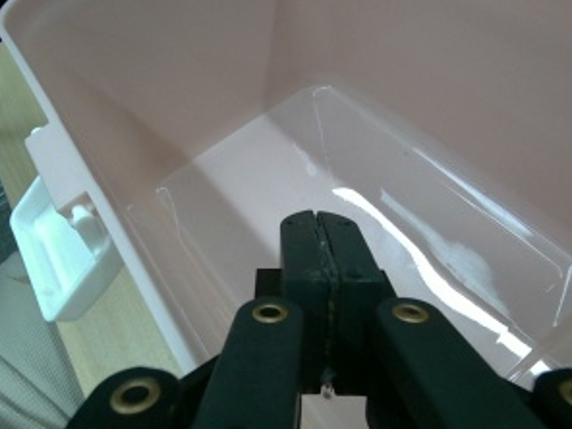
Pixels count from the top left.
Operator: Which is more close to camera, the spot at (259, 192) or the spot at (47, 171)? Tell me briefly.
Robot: Going with the spot at (47, 171).
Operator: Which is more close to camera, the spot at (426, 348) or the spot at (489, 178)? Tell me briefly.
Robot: Going with the spot at (426, 348).
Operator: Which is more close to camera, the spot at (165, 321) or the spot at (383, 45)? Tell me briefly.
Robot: Going with the spot at (165, 321).
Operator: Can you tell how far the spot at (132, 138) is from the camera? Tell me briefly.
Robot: Maybe 23.3 cm.
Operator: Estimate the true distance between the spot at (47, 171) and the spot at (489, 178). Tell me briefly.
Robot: 20.3 cm or so.
